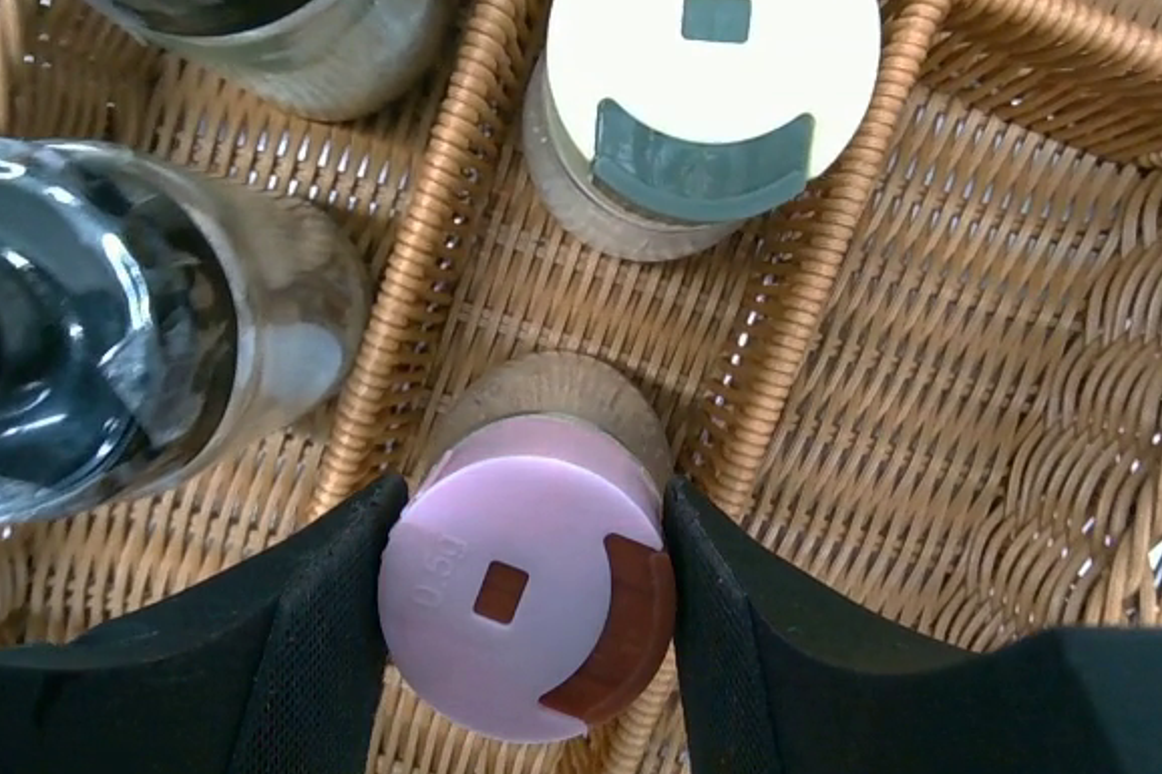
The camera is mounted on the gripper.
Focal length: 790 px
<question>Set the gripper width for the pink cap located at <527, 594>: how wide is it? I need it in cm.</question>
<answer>4.2</answer>
